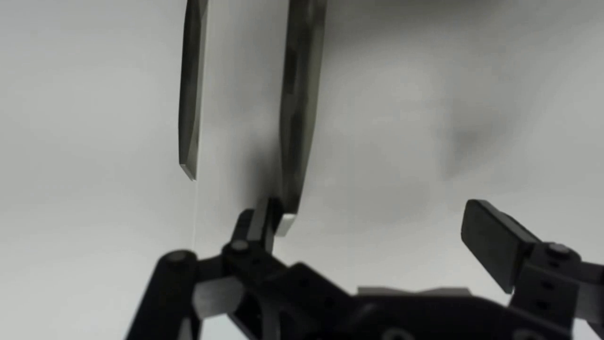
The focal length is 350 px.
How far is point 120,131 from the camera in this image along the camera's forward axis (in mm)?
332

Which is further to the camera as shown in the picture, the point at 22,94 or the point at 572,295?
the point at 22,94

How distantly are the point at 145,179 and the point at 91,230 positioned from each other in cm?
7.9

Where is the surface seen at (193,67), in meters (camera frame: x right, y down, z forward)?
(-0.092, -0.088, 0.298)

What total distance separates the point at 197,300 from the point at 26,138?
344 mm

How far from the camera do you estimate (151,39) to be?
32.1cm

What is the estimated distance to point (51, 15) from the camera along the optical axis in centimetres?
33.0

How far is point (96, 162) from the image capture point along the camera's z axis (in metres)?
0.34

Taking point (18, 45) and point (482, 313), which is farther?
point (18, 45)

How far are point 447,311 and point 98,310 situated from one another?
1.221 feet

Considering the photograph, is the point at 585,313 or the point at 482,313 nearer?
the point at 482,313

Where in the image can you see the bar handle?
[297, 109]

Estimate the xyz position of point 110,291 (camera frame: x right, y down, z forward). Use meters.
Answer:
(-0.191, 0.122, 0.348)

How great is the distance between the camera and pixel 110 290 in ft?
1.14

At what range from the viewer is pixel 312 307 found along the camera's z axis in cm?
8.3

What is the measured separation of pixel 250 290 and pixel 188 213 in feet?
0.81

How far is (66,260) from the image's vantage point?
350 mm

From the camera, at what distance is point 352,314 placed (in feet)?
0.26
